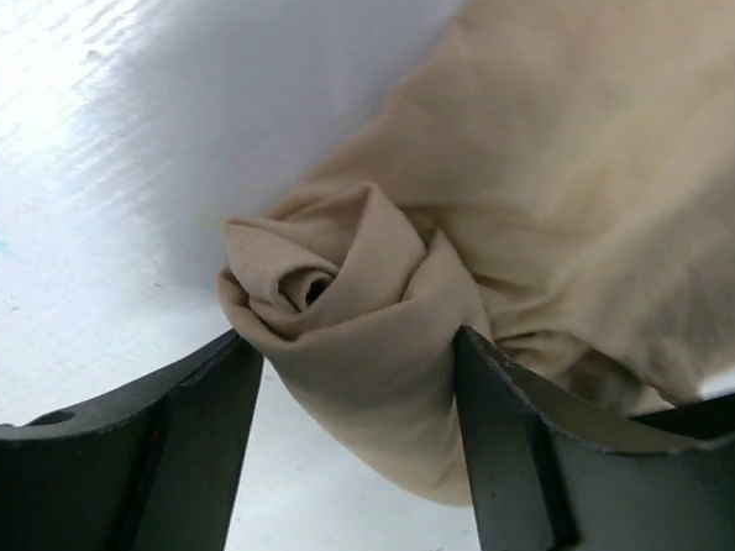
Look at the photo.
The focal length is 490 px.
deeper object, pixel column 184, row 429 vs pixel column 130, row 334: pixel column 130, row 334
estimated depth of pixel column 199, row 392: 9.5 cm
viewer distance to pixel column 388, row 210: 13.6 cm
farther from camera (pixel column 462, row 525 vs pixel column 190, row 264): pixel column 462, row 525
